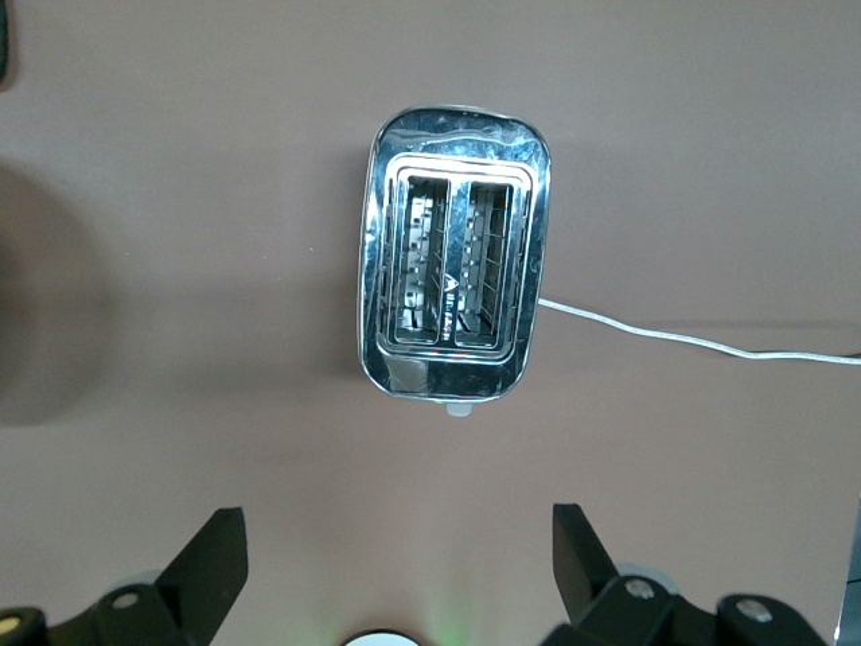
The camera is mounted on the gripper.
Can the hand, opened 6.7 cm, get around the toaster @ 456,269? No
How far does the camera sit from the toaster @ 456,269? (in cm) Around 43.7 cm
